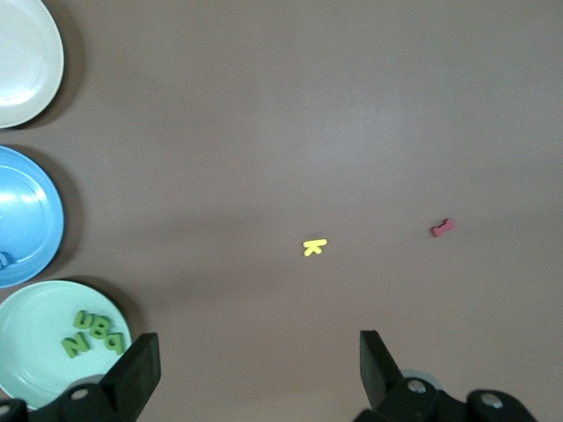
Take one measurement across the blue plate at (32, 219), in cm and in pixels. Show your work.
Physical span ≈ 15.9 cm
Opposite edges: (32, 161), (32, 277)
Apparent span = 277 - 161 = 116 px
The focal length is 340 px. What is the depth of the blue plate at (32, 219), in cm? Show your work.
Depth = focal length * physical span / apparent span = 340 * 15.9 / 116 = 46.6 cm
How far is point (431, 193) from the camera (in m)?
0.513
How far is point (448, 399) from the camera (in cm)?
10.4
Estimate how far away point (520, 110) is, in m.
0.506
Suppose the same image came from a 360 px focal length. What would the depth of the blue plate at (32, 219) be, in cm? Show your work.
Depth = focal length * physical span / apparent span = 360 * 15.9 / 116 = 49.3 cm
